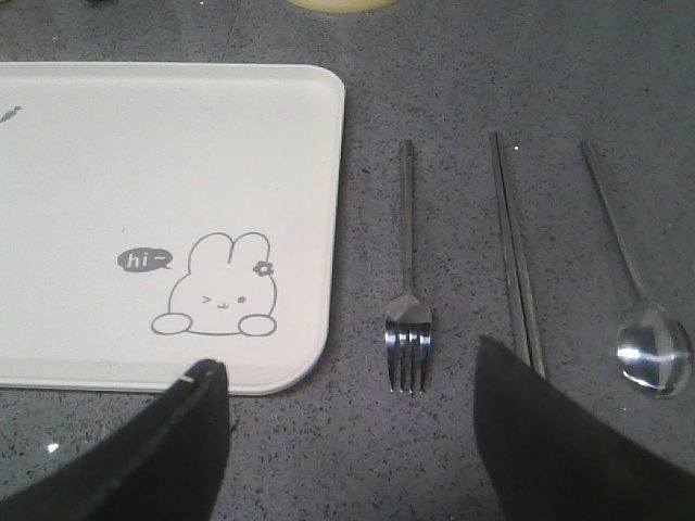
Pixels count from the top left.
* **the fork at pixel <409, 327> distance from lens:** 279 millimeters
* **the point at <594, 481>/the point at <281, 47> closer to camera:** the point at <594, 481>
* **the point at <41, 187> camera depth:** 352 millimeters
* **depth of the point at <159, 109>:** 399 millimeters
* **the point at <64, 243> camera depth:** 324 millimeters
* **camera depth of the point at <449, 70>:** 421 millimeters
